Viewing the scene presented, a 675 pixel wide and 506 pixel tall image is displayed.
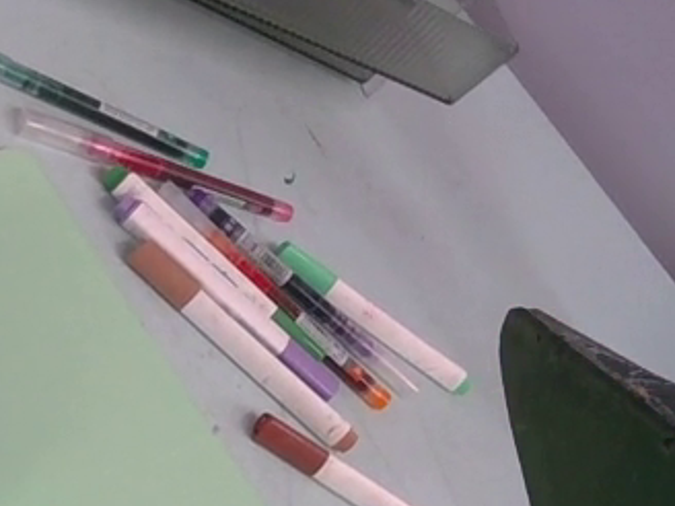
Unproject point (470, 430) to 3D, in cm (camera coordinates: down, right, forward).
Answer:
(8.8, 6.4, 45.2)

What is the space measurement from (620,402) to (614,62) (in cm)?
71.2

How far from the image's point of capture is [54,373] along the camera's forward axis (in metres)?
0.302

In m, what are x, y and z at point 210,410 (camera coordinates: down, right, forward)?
(0.061, -0.050, 0.343)

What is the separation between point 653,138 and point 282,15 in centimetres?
45.9

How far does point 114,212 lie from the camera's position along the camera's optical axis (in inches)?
14.27

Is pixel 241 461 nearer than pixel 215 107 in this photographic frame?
Yes

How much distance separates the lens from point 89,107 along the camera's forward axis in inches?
14.88

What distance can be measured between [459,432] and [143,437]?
185 mm

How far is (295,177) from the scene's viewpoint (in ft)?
1.528

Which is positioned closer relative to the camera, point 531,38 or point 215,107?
point 215,107

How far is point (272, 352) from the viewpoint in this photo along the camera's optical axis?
37.3cm

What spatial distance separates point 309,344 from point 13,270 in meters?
0.136

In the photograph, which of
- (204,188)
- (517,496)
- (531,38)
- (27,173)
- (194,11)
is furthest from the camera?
(531,38)

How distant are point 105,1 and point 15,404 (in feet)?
0.769

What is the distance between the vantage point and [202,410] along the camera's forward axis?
0.340 m

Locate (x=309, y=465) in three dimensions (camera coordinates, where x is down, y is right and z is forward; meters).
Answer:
(0.085, -0.012, 0.356)

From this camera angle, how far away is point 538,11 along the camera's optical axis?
783 millimetres

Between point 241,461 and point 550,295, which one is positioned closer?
point 241,461

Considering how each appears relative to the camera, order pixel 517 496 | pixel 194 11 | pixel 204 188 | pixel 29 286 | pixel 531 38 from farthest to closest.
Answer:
pixel 531 38, pixel 194 11, pixel 517 496, pixel 204 188, pixel 29 286

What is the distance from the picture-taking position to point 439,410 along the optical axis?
1.453 ft

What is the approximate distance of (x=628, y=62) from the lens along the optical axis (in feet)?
2.497

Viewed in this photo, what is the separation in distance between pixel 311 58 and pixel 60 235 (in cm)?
25.5
